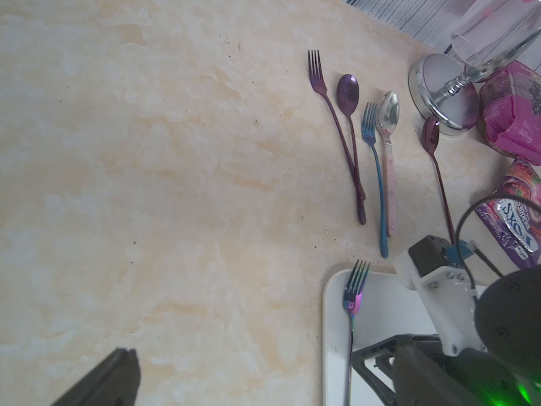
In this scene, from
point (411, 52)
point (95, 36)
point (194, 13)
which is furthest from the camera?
point (411, 52)

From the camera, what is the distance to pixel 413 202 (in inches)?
16.06

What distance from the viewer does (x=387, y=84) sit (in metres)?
0.450

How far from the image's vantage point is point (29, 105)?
23.2cm

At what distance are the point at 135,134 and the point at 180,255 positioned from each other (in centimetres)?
12.3

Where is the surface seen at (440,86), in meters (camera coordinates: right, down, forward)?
(0.283, -0.184, 0.472)

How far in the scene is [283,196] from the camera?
0.318 m

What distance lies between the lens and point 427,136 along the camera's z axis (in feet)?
1.452

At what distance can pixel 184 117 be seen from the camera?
11.42 inches

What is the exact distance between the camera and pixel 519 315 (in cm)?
13.9

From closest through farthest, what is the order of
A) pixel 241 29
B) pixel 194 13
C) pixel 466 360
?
pixel 466 360, pixel 194 13, pixel 241 29

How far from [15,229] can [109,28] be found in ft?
0.696

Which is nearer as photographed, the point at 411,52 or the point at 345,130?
the point at 345,130

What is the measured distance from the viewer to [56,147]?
23.3 cm

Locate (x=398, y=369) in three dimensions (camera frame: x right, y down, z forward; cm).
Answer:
(4.1, 5.1, 9.4)

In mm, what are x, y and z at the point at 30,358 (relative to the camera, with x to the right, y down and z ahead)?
(-181, 109, 196)

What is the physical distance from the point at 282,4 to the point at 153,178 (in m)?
0.315

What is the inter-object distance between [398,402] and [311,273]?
214 millimetres

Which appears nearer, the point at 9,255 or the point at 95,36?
the point at 9,255

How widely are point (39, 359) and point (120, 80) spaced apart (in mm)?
242

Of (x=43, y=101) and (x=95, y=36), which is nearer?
(x=43, y=101)

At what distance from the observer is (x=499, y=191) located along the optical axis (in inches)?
18.37

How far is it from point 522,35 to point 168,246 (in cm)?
49.5
